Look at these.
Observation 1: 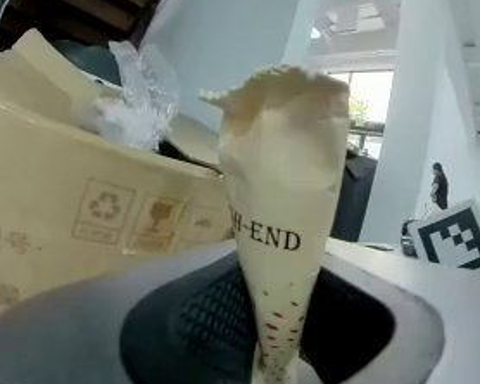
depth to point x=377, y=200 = 124.9 cm
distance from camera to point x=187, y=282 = 8.6 cm
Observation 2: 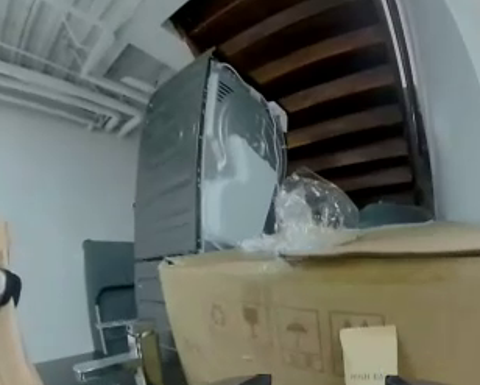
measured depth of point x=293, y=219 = 39.0 cm
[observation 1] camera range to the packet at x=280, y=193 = 7.0 cm
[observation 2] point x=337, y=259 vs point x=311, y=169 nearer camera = point x=337, y=259
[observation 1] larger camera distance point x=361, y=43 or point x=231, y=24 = point x=361, y=43
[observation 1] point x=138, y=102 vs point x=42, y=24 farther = point x=42, y=24
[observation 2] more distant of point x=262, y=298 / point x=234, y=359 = point x=234, y=359
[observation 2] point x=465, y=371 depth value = 8.6 cm
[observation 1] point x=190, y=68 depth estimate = 108.0 cm
